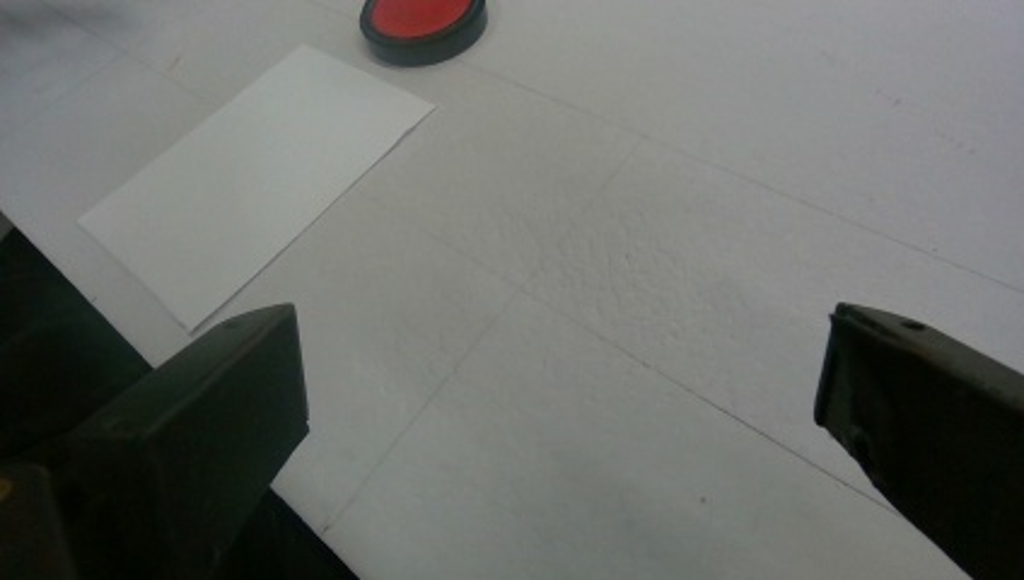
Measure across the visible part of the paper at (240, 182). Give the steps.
Physical span ≈ 14.8 cm
Edge pixels: (135, 275), (366, 73)
Span in pixels = √((366 - 135)² + (275 - 73)²) = 307 px
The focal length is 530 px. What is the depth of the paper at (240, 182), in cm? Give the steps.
Distance from the camera = focal length × physical span / span in pixels = 530 × 14.8 / 307 = 25.6 cm
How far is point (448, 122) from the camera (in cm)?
25.1
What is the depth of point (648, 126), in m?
0.234
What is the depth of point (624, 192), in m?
0.218
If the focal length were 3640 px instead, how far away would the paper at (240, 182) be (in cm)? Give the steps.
Distance from the camera = focal length × physical span / span in pixels = 3640 × 14.8 / 307 = 175.5 cm
